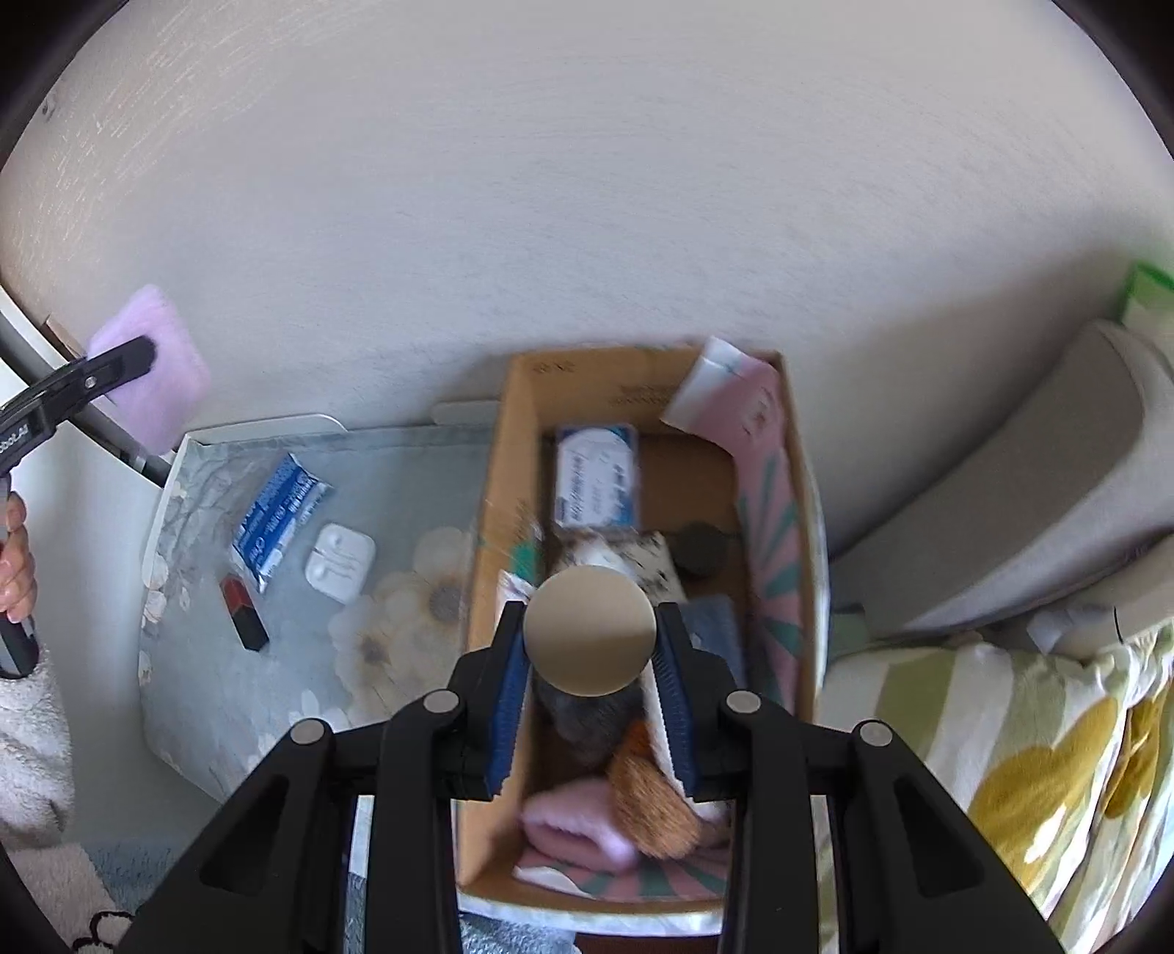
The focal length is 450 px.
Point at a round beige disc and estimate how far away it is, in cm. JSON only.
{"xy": [589, 632], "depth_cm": 11.3}
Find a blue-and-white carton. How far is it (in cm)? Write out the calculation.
Pixel: (596, 478)
Edge pixels: (555, 480), (638, 480)
Apparent span = 638 - 555 = 83 px
Real span ≈ 5.5 cm
Depth = focal length · real span / apparent span = 450 · 5.5 / 83 = 29.8 cm
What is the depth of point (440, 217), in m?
0.189
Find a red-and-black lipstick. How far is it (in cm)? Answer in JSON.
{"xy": [244, 613], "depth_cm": 31.3}
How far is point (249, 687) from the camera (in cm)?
29.7
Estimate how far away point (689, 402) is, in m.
0.280
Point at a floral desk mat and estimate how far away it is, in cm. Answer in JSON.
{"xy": [412, 470], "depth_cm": 35.8}
